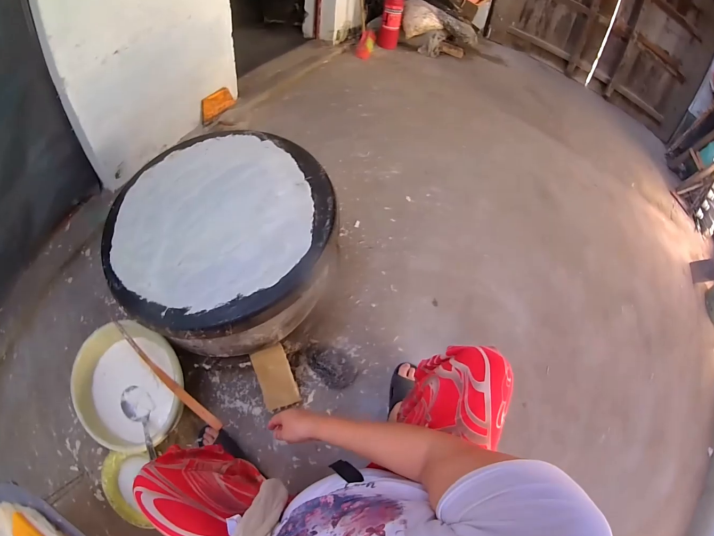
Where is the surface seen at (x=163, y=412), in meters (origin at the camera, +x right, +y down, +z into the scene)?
(-0.469, 0.369, 0.654)

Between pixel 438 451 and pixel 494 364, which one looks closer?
pixel 438 451

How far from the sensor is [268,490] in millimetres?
421

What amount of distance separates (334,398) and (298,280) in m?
0.355

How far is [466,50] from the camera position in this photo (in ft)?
6.655

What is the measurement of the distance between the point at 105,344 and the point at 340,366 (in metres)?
0.624

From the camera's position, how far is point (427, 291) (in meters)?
1.015

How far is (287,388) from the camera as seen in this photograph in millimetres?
734

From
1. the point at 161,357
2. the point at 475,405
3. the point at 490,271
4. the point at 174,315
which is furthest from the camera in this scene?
the point at 490,271

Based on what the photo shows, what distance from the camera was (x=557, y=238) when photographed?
1.255 meters

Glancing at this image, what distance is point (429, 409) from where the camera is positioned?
0.478 meters

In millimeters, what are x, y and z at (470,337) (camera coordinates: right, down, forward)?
(352, 218, 963)

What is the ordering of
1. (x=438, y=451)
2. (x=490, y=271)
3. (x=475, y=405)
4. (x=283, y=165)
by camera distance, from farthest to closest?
(x=490, y=271), (x=283, y=165), (x=475, y=405), (x=438, y=451)

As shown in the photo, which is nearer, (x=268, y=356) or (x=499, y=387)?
(x=499, y=387)

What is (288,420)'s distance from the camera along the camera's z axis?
1.644 feet

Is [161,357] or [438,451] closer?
[438,451]

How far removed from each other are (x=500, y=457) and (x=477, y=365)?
0.180 metres

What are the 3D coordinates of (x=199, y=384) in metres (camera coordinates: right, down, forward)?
(-0.418, 0.321, 0.772)

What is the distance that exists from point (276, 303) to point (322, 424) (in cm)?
24.9

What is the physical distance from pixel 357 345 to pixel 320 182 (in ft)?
1.449

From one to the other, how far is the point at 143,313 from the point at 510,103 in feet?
7.330

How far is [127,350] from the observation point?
711mm

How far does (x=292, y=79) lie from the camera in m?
1.597
